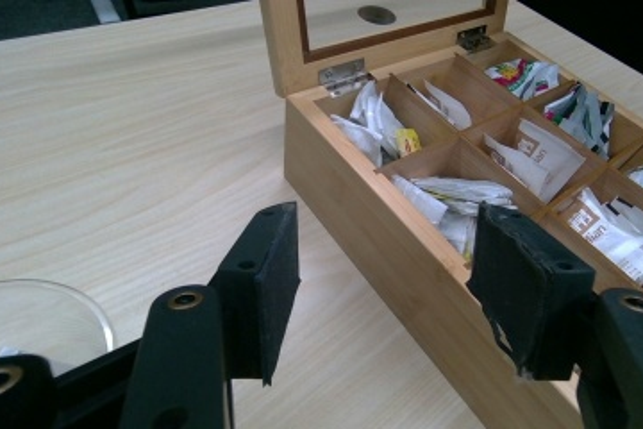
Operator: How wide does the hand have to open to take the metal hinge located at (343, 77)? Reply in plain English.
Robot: Looks like 1.9 cm.
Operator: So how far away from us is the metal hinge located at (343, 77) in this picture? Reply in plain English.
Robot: Its depth is about 26.3 cm.
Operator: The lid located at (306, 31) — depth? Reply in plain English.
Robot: Its depth is about 23.4 cm.
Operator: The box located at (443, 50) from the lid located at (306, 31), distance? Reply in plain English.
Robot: Around 12.6 cm.
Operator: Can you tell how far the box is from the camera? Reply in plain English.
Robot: Roughly 30.7 cm from the viewpoint.
